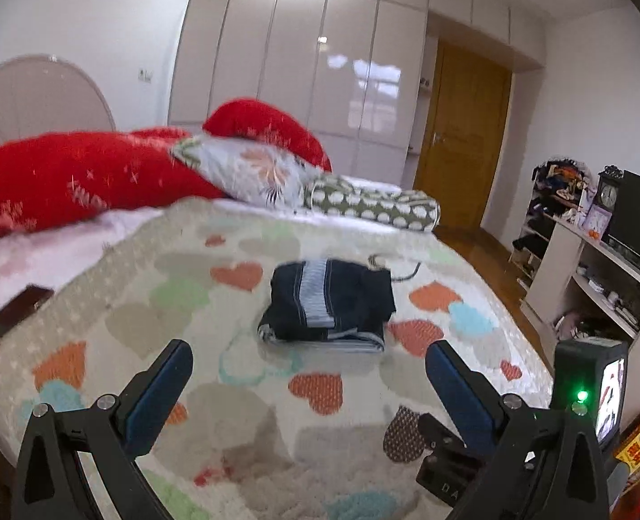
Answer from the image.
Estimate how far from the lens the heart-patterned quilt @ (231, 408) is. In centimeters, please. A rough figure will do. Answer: About 23 cm.
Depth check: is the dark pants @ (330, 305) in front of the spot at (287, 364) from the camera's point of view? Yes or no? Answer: No.
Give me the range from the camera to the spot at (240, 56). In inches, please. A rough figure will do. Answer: About 68 in.
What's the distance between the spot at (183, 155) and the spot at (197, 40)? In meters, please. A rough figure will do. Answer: About 1.98 m.
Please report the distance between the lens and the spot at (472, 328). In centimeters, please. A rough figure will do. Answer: About 41 cm.
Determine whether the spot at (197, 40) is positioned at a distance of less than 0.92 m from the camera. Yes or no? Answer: No.
